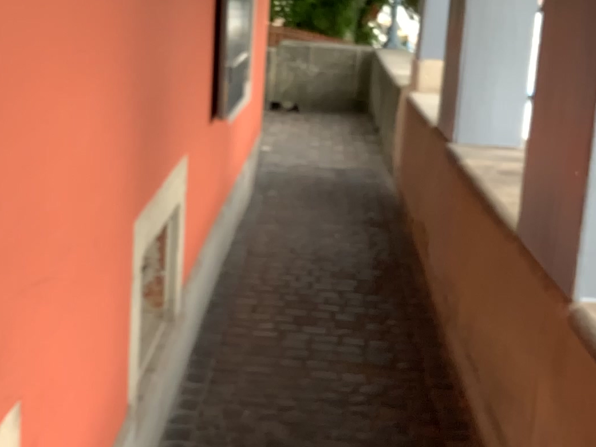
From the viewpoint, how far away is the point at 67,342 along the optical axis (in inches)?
65.2

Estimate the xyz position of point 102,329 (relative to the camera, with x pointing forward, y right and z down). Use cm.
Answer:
(195, -41, 22)

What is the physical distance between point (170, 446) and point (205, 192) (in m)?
1.18

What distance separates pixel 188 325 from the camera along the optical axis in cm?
341

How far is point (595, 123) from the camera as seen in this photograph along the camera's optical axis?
6.83 feet

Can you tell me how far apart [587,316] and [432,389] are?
135 cm

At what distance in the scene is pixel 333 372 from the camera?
340 cm

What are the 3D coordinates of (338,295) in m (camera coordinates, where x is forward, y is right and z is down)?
(4.25, 0.18, 0.33)

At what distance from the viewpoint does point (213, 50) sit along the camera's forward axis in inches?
140

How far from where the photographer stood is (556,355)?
2.17 m

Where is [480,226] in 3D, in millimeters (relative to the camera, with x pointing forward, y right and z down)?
(3257, 631, 10)

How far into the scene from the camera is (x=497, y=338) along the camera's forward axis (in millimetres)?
2837

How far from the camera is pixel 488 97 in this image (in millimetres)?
4166

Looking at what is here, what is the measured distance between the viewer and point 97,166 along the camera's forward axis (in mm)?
1794
